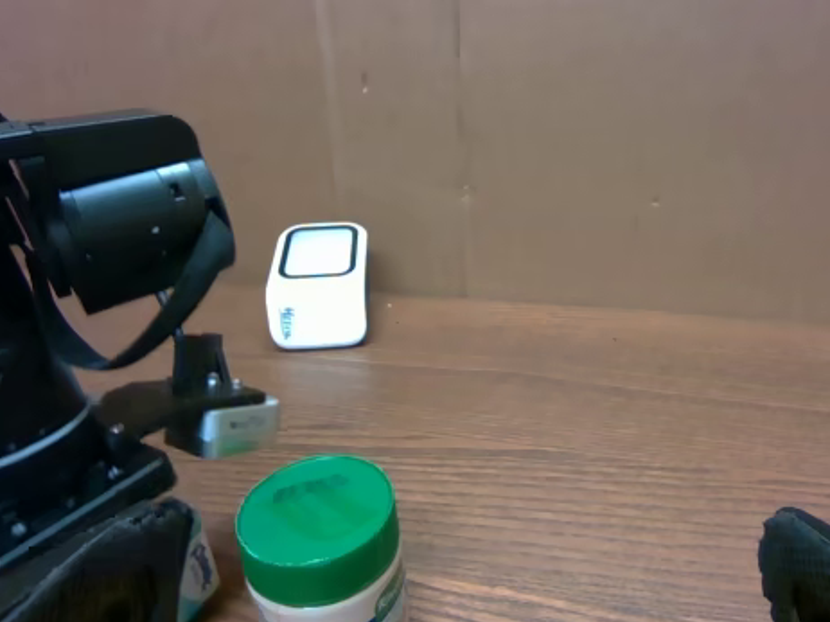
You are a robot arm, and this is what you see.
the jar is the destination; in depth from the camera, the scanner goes closer
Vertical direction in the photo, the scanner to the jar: down.
